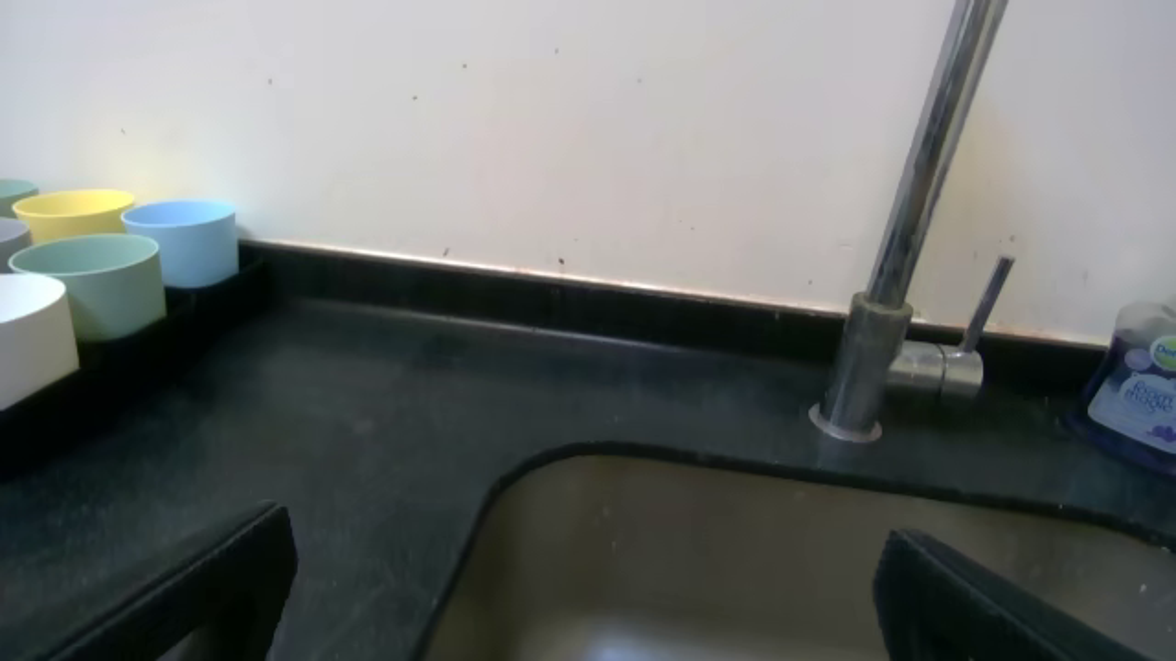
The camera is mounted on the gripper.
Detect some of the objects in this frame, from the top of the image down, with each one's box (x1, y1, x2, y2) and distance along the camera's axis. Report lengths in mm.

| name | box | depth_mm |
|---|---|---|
| metal faucet | [810, 0, 1012, 443] | 377 |
| yellow cup | [13, 189, 134, 244] | 445 |
| blue cup | [123, 200, 239, 288] | 450 |
| green cup | [9, 235, 165, 342] | 366 |
| black tray | [0, 252, 272, 479] | 361 |
| soap bottle | [1068, 299, 1176, 476] | 402 |
| metal sink | [423, 457, 1176, 661] | 373 |

